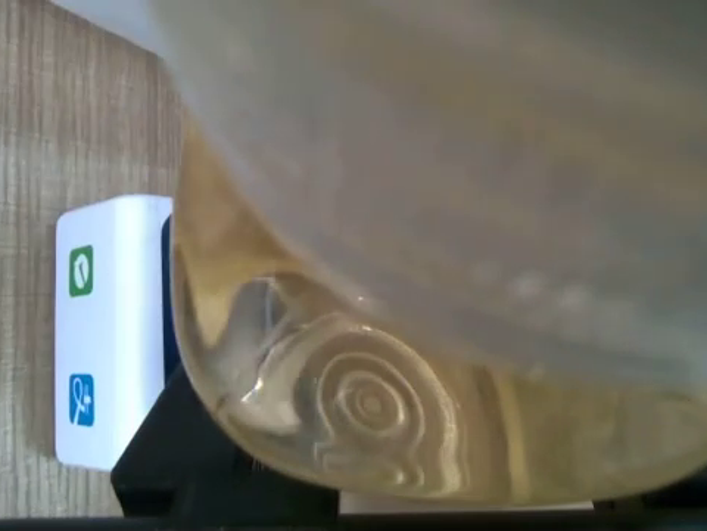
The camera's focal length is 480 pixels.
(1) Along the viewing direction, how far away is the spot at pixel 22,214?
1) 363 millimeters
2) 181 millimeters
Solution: 2) 181 millimeters
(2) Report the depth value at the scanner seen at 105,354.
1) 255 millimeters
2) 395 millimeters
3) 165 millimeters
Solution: 3) 165 millimeters
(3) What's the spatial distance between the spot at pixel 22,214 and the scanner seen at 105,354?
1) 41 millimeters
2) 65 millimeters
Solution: 2) 65 millimeters
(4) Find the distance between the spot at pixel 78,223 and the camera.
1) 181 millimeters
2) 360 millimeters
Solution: 1) 181 millimeters
